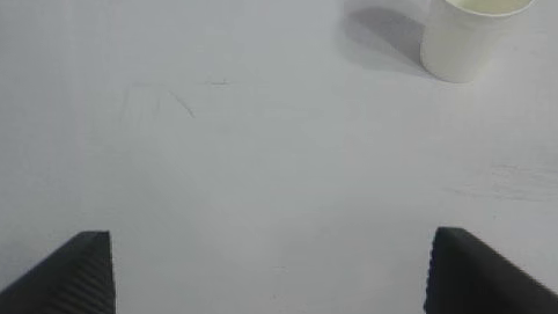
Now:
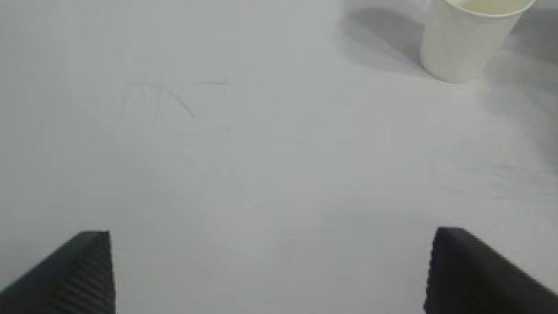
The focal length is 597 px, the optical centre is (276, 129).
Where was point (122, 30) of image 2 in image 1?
[121, 31]
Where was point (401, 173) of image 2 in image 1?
[401, 173]
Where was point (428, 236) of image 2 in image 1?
[428, 236]
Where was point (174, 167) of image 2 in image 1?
[173, 168]
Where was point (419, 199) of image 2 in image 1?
[420, 200]
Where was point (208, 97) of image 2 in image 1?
[208, 98]
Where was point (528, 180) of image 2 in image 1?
[530, 180]
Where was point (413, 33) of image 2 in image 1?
[414, 32]
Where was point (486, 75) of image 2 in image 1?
[487, 75]
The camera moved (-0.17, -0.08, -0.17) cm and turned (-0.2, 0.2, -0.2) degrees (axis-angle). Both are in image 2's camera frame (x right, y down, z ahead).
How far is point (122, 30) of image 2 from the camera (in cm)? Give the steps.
In image 1: (121, 31)
Lens distortion: small
With the camera's turn undone = (121, 31) rotated by (0.2, -0.2, 0.2) degrees = (119, 28)
Shift in x = 119 - 122 = -3 px, too small to triangulate
Estimated depth ~ 50.2 cm
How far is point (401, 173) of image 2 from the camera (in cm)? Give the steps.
In image 1: (401, 173)
Lens distortion: small
With the camera's turn undone = (401, 173) rotated by (0.2, -0.2, 0.2) degrees = (399, 171)
Shift in x = 399 - 401 = -2 px, too small to triangulate
Estimated depth ~ 42.6 cm
